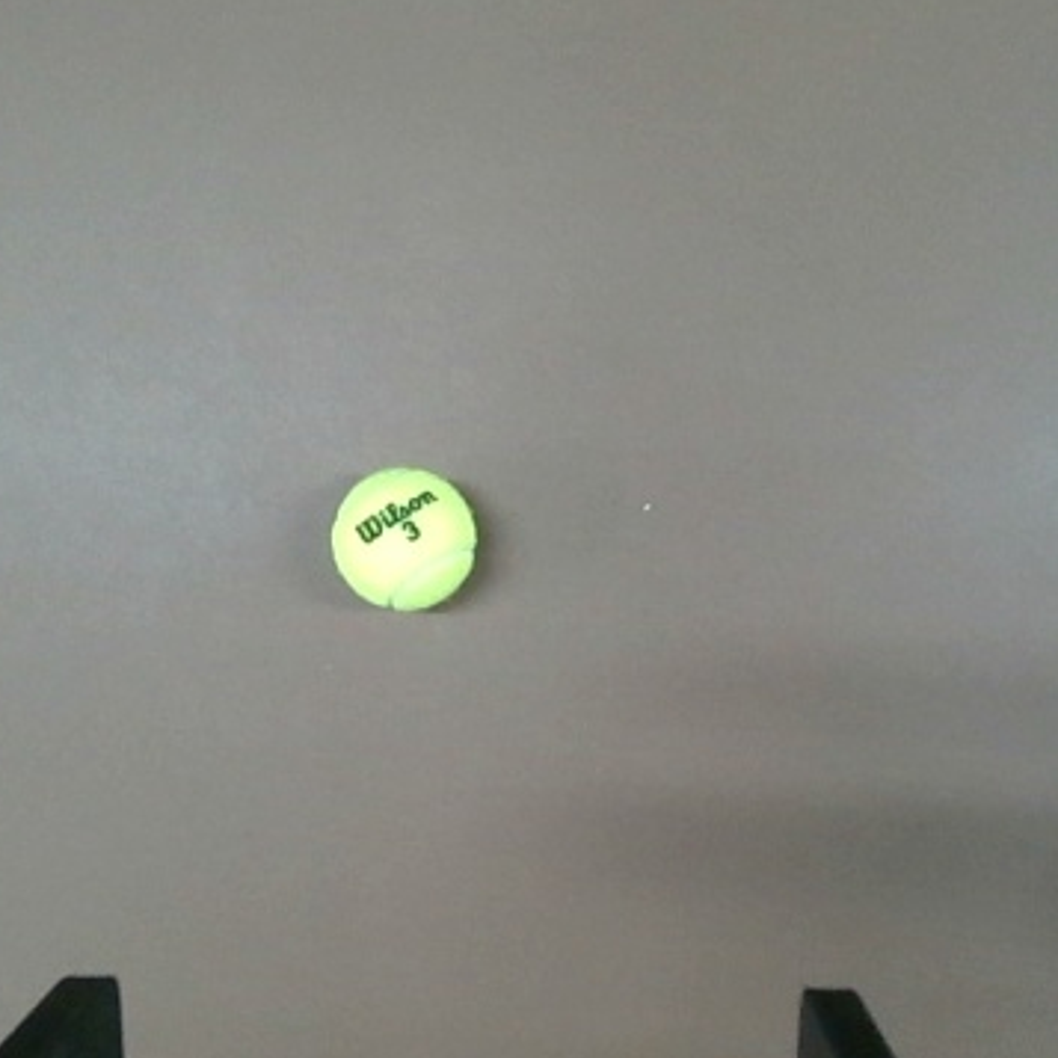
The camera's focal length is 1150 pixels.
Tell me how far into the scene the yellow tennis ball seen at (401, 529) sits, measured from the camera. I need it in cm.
53.0 cm.
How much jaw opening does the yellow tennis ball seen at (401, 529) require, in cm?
6.7 cm.
